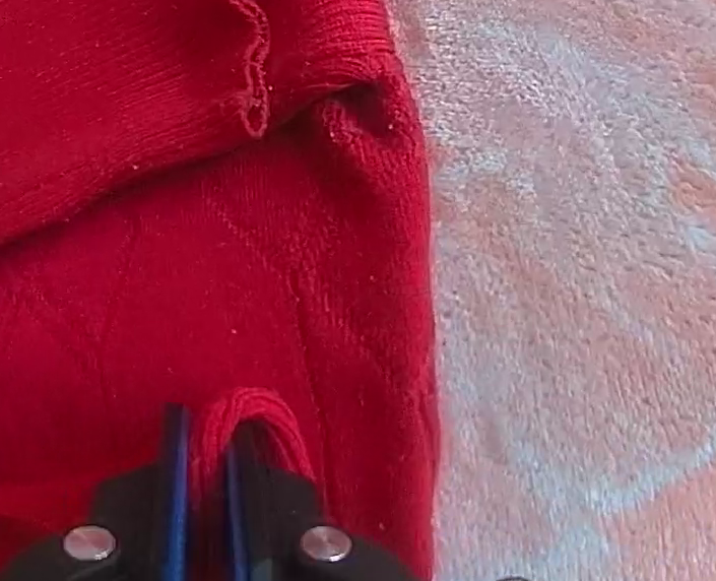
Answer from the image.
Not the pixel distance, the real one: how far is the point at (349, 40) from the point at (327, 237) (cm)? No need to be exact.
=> I get 4 cm.
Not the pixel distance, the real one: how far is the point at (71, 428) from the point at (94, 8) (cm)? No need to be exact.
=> I get 12 cm.
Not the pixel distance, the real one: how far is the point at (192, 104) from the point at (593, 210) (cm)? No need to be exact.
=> I get 9 cm.
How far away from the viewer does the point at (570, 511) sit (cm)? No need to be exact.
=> Estimated at 11 cm.
